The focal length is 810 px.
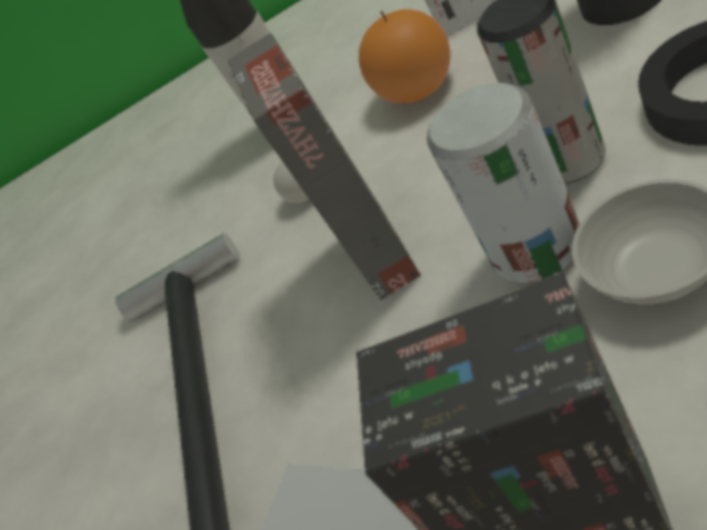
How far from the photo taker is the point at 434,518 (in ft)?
1.083

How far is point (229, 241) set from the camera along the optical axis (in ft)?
2.322

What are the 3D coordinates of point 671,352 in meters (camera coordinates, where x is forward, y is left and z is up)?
(0.456, -0.181, -0.050)

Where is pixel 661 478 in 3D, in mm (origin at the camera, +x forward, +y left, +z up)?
(411, -159, -110)

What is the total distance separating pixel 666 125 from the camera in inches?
21.92

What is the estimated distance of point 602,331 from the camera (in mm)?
487

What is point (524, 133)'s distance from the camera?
46.2cm

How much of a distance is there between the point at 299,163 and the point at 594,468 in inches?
10.86

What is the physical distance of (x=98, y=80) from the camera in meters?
1.023

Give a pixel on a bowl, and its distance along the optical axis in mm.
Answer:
(653, 241), 509 mm

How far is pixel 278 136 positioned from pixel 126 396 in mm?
282

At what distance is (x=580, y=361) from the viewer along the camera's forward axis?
29.1 centimetres

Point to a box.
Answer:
(514, 452)

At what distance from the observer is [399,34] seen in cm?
69.4

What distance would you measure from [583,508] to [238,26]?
1.778 ft

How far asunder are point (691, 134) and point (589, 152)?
0.068 metres
